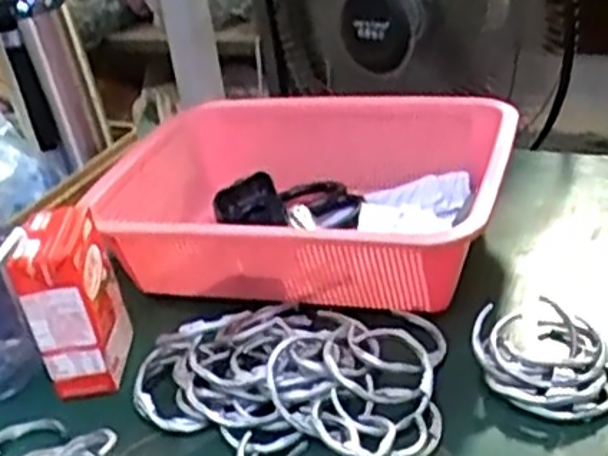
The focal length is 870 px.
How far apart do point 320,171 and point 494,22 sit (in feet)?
0.84

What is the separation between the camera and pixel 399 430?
0.48 meters

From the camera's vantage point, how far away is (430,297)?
1.860ft

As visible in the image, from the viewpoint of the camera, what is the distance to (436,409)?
0.50 metres

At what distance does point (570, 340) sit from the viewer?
53.8 cm

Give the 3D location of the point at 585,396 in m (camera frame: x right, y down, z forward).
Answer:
(0.158, 0.095, 0.484)

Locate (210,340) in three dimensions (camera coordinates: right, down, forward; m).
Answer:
(-0.061, 0.073, 0.566)

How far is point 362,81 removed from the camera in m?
0.93

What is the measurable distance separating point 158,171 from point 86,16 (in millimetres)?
1417

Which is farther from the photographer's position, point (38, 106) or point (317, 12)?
point (317, 12)

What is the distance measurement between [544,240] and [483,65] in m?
0.30

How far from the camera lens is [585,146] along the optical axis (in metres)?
2.43

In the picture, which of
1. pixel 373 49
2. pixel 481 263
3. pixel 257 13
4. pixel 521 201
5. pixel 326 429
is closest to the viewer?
pixel 326 429

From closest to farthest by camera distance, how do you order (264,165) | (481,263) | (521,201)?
(481,263)
(521,201)
(264,165)

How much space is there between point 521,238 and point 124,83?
1692 millimetres

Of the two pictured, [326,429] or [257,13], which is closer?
[326,429]

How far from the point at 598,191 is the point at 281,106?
0.875 feet

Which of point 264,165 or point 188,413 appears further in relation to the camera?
point 264,165

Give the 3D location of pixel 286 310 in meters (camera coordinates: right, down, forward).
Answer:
(-0.012, 0.057, 0.594)

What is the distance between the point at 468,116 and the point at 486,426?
264 millimetres

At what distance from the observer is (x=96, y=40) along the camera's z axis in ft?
6.76

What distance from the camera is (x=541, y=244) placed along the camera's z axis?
2.130 feet

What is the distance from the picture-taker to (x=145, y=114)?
7.320ft
